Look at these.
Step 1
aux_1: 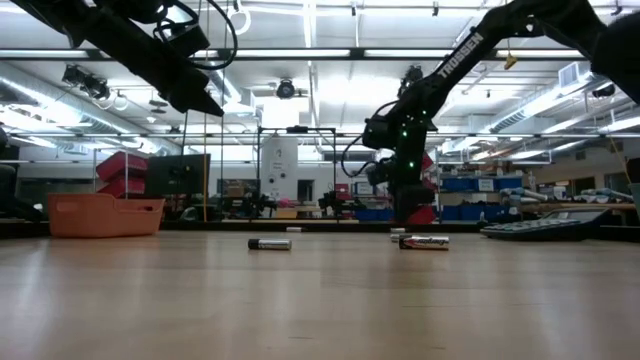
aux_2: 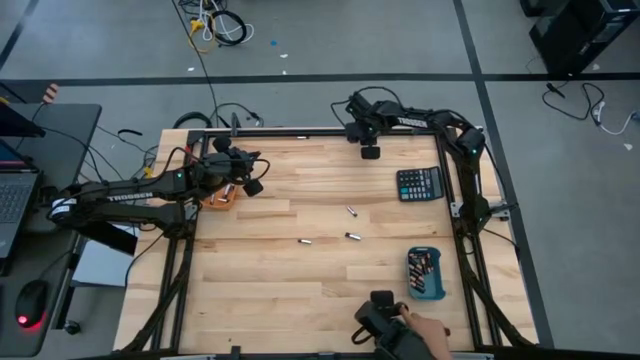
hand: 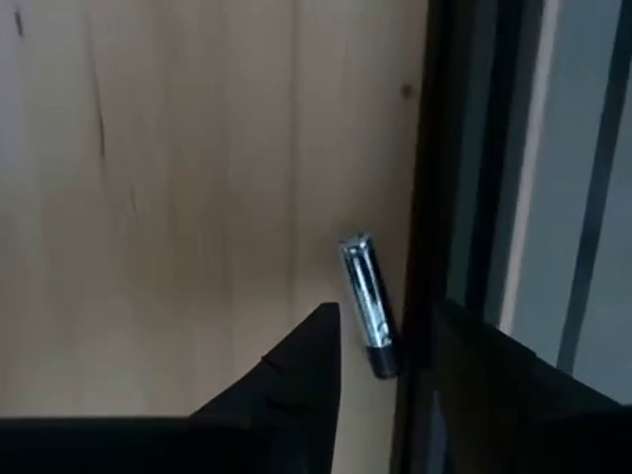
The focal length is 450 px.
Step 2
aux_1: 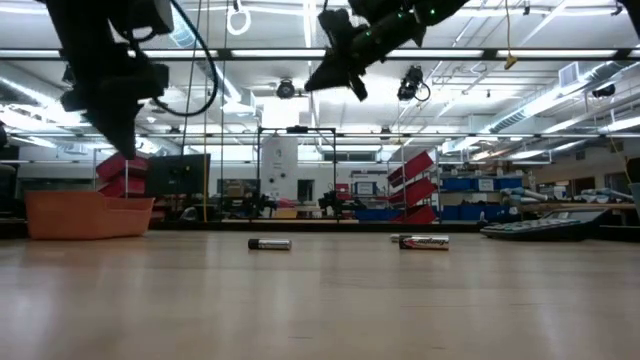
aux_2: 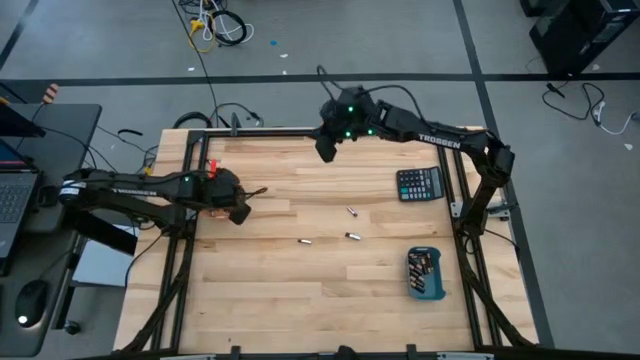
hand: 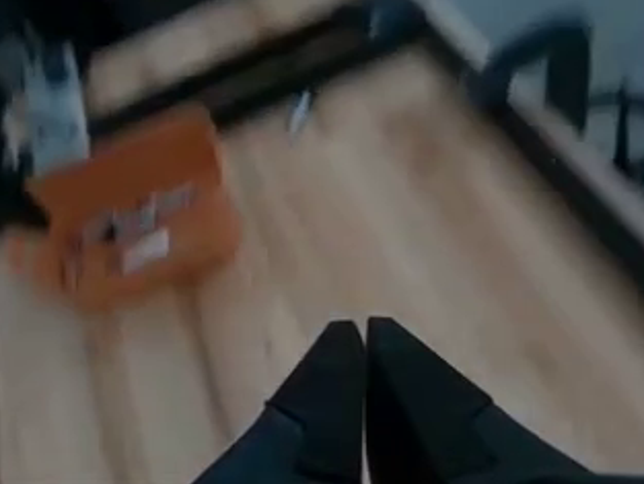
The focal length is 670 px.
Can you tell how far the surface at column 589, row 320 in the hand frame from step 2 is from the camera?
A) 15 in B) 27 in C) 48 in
A
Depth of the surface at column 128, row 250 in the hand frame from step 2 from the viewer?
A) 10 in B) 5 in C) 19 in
C
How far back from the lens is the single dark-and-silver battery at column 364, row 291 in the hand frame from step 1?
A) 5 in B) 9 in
A
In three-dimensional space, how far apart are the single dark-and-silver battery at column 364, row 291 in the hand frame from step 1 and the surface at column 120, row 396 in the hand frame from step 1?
3 in
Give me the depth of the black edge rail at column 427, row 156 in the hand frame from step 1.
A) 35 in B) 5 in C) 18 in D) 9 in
B
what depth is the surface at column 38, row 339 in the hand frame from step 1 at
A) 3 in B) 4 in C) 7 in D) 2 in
B
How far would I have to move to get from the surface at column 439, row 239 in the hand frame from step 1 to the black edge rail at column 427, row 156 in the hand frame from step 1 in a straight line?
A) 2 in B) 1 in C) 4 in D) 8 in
B
